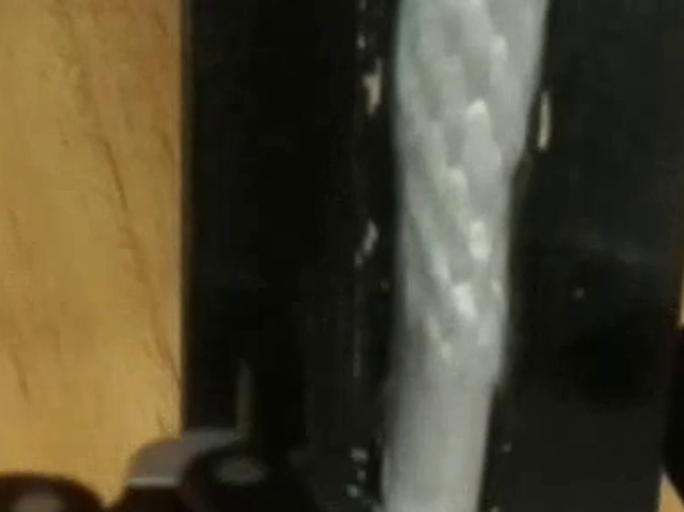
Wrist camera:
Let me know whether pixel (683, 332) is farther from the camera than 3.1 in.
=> yep
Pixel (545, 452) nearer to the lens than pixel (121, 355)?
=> yep
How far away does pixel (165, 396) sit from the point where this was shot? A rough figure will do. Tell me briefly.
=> 9 in or so.
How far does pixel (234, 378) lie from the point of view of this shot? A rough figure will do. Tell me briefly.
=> Close to 7 in.
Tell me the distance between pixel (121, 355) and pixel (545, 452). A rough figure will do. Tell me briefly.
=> ~3 in
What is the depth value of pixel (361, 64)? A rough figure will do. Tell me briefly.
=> It's roughly 6 in from the lens.
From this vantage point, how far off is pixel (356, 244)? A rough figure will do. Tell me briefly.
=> Looks like 7 in.
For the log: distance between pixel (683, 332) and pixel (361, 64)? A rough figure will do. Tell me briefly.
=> I get 2 in.
